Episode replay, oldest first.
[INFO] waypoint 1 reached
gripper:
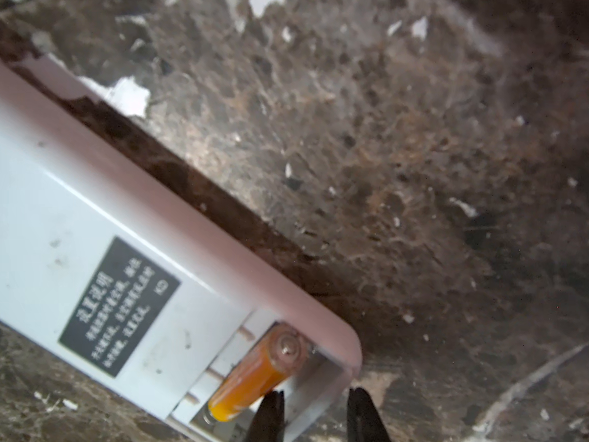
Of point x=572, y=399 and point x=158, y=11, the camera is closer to point x=158, y=11.
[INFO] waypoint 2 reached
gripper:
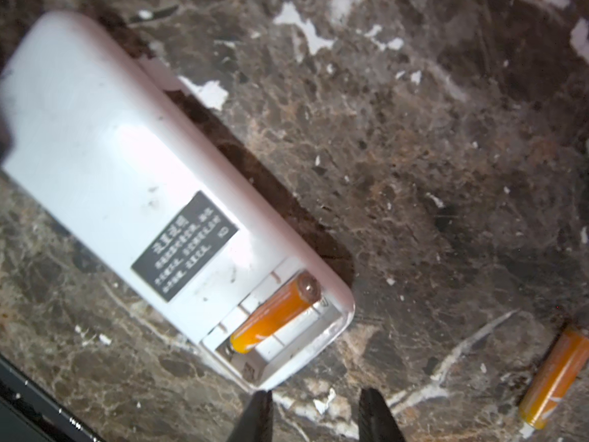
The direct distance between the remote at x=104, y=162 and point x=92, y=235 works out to 2.4cm.
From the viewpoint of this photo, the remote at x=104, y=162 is 10.9cm away.
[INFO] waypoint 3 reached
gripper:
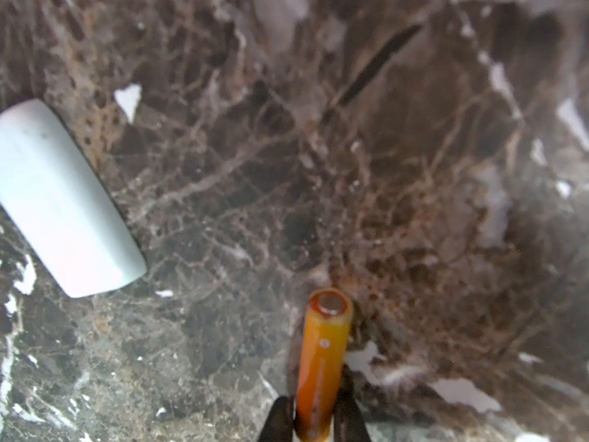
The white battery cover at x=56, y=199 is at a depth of 9.0cm.
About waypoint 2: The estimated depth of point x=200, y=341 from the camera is 12.5cm.
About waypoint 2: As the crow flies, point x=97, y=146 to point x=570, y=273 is 17.3cm.
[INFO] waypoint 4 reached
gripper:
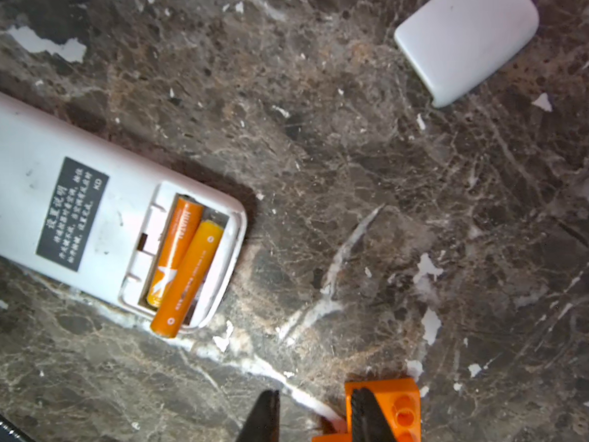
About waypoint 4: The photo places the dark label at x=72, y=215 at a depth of 13.1cm.
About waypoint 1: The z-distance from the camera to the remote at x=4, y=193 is 7.7cm.
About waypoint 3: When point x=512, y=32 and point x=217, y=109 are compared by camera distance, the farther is point x=217, y=109.
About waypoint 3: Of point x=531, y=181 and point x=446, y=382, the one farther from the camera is point x=446, y=382.
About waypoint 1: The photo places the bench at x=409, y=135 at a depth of 8.0cm.
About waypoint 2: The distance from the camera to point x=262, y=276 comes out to 11.6cm.
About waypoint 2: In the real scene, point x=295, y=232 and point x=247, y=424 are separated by 5.8cm, point to point.
